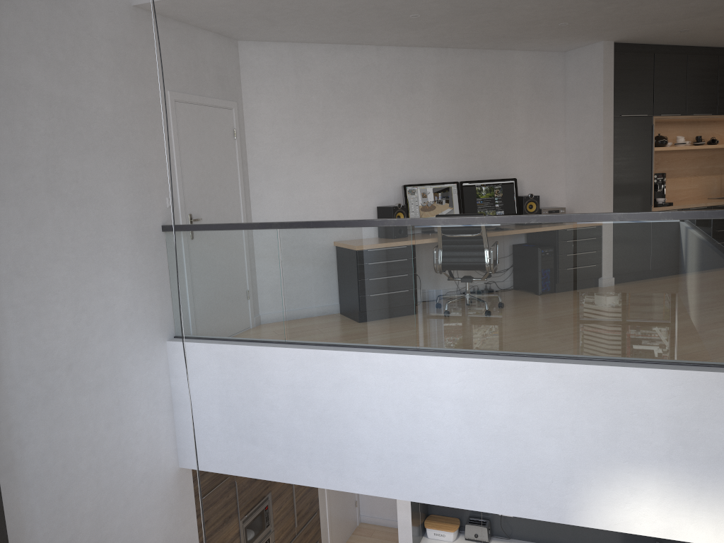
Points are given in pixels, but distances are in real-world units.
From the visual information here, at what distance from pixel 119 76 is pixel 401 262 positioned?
93.9 inches

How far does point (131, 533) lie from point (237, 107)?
3.69m

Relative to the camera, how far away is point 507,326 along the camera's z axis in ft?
13.1

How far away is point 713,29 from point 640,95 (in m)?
0.92

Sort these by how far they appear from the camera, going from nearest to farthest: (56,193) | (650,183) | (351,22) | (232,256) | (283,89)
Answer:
1. (56,193)
2. (232,256)
3. (351,22)
4. (283,89)
5. (650,183)

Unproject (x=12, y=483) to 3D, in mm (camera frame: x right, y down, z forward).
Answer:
(-2036, 1237, 3651)

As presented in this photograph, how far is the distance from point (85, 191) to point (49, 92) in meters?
0.64

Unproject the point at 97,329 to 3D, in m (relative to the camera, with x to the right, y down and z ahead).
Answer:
(-1.79, 0.39, 4.25)

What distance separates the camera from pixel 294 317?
4.57 m

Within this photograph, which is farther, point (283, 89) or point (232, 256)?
point (283, 89)

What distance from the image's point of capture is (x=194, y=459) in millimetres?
4989

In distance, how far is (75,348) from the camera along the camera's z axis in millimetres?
4075

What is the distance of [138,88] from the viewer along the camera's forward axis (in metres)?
4.60

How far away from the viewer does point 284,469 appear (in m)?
4.69

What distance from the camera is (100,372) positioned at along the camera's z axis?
14.0 feet

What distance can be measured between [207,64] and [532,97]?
3763mm

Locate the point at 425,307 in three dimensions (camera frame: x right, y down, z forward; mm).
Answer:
(427, 243, 4186)

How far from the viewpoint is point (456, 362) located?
4060 mm

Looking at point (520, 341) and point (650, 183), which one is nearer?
point (520, 341)

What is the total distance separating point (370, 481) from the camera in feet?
14.5

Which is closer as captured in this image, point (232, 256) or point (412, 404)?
point (412, 404)

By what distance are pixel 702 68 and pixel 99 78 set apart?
668 centimetres

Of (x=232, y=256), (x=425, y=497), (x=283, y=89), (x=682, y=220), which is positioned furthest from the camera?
(x=283, y=89)
